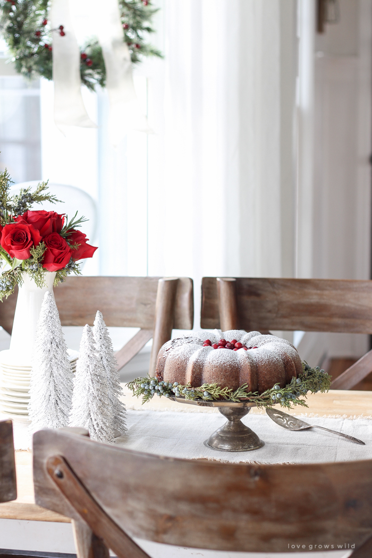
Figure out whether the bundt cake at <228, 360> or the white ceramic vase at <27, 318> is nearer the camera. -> The bundt cake
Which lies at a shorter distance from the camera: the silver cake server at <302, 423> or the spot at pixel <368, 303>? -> The silver cake server at <302, 423>
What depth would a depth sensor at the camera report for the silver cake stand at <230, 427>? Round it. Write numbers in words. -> Five feet
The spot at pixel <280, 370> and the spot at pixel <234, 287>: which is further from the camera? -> The spot at pixel <234, 287>
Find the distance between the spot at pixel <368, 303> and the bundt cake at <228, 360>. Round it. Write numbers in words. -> Three feet
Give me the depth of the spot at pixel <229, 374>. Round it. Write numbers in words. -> Five feet
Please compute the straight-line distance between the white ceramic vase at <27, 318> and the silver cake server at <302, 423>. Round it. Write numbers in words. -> Two feet
